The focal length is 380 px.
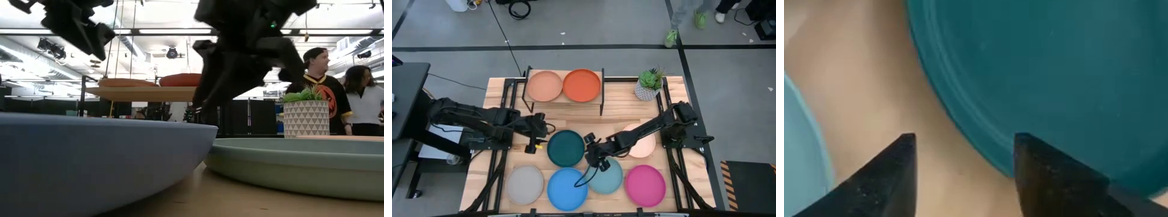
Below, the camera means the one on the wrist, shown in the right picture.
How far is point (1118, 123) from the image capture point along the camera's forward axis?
216 mm

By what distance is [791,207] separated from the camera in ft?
0.473

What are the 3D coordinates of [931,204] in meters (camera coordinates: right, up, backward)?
(-0.021, -0.043, -0.172)

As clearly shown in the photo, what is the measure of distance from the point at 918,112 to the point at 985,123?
0.104ft

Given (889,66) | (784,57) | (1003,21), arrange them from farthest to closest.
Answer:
(1003,21) > (889,66) > (784,57)

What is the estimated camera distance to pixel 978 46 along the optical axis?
7.21 inches

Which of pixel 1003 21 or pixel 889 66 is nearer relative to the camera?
pixel 889 66

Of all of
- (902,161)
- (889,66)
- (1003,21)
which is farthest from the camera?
(1003,21)

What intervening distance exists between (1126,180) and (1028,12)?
0.327ft

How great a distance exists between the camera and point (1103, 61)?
21.9 cm

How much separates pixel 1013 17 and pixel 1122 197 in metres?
0.138

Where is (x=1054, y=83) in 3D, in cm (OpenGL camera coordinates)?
(4.0, 1.3, -20.2)

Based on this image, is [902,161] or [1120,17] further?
[1120,17]

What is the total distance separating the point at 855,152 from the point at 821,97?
0.089 feet

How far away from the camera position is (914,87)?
17.3cm

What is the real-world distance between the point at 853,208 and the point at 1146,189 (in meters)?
0.170

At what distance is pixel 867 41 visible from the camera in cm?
16.4

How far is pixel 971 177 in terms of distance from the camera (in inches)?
7.20

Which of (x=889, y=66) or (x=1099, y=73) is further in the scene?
(x=1099, y=73)

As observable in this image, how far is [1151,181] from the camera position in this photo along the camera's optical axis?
7.91 inches

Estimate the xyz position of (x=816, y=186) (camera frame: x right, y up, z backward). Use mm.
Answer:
(-63, -30, -143)

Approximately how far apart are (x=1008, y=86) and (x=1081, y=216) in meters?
0.120

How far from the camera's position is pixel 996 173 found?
0.189 meters
